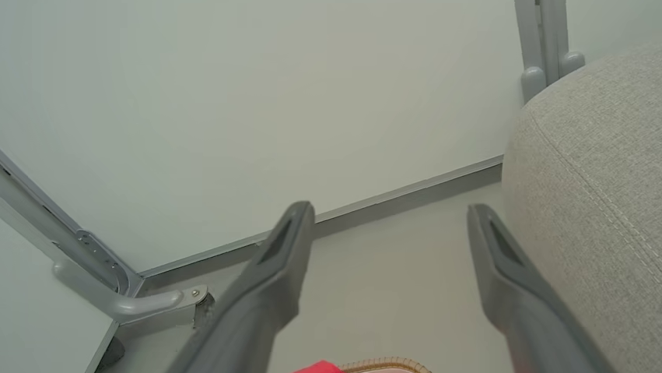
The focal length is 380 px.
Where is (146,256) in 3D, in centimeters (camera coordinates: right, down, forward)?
(-42.4, 16.4, 93.1)

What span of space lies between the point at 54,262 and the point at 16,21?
419 mm

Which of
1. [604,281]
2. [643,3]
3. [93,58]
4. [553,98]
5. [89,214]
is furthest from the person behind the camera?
[89,214]

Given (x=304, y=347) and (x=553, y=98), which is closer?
(x=553, y=98)

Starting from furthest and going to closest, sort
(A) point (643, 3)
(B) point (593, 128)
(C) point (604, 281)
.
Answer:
(A) point (643, 3) → (B) point (593, 128) → (C) point (604, 281)

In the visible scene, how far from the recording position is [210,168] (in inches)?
31.24

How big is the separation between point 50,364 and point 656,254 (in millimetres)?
878

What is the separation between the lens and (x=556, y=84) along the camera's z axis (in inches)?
14.89

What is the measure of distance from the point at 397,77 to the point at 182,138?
1.357 ft

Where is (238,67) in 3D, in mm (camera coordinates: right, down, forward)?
(-153, -199, 682)

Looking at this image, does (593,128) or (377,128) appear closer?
(593,128)

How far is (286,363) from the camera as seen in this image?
638 mm

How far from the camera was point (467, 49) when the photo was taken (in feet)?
2.073

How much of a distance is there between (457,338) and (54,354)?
2.283 ft

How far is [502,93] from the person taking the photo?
66.0 centimetres

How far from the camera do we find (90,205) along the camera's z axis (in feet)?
2.804

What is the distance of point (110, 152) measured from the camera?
784mm

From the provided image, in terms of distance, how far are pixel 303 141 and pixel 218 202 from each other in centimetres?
23.6

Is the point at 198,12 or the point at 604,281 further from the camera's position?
the point at 198,12

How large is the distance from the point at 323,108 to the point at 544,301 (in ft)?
2.156

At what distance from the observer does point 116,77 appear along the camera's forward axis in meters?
0.705

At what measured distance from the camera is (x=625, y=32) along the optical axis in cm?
59.1

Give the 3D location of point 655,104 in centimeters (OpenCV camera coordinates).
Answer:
(24.4, -6.3, 26.4)
